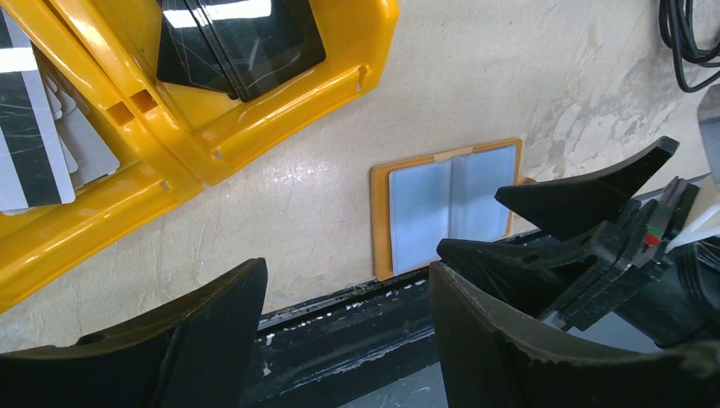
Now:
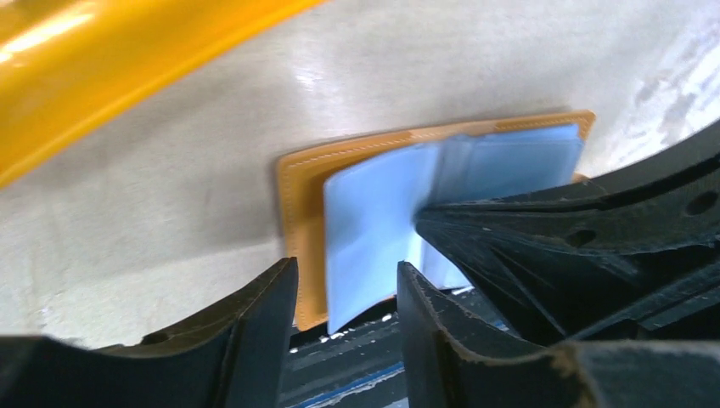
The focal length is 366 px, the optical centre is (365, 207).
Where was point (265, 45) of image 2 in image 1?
[360, 112]
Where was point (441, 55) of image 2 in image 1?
[440, 114]
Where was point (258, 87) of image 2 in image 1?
[356, 132]
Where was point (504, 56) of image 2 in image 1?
[473, 113]
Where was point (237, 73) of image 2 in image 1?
[347, 125]
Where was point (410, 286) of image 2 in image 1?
on the gripper
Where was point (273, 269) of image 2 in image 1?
on the gripper
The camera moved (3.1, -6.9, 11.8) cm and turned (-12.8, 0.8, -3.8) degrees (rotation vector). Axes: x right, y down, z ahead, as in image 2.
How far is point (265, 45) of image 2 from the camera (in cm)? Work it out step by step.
In image 1: (360, 112)
Lens distortion: small
Corrected for the turn = (360, 112) rotated by (12.8, -0.8, 3.8) degrees = (364, 17)
Shift in x = 364 - 265 = 99 px
Pixels from centre = 364 - 365 = -1 px
Depth = (focal length × move right - pixels from centre × move ahead) / shift = (366 × 3.1 - (-1) × 11.8) / 99 = (1134.6 - (-11.8)) / 99 = 1146.4 / 99 = 11.6 cm
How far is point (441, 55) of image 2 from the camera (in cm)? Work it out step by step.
In image 1: (440, 114)
Lens distortion: small
Corrected for the turn = (440, 114) rotated by (12.8, -0.8, 3.8) degrees = (450, 26)
Shift in y = 26 - 55 = -29 px
Pixels from centre = 26 - 207 = -181 px
Depth = (focal length × move down - pixels from centre × move ahead) / shift = (366 × (-6.9) - (-181) × 11.8) / (-29) = (-2525.4 - (-2135.8)) / (-29) = -389.6 / (-29) = 13.4 cm
